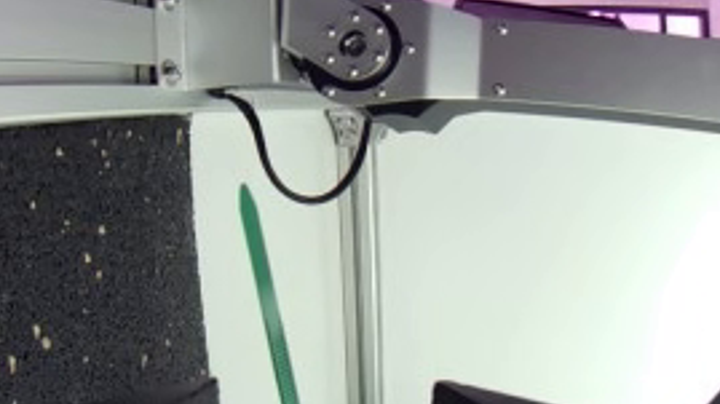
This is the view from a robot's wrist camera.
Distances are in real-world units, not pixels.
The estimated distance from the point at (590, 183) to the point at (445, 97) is 0.463 meters.
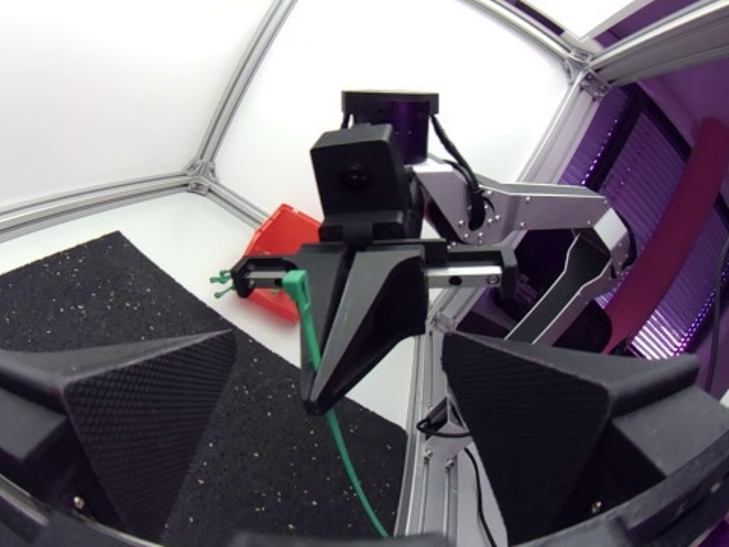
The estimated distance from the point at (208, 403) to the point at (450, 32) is 0.822 meters.
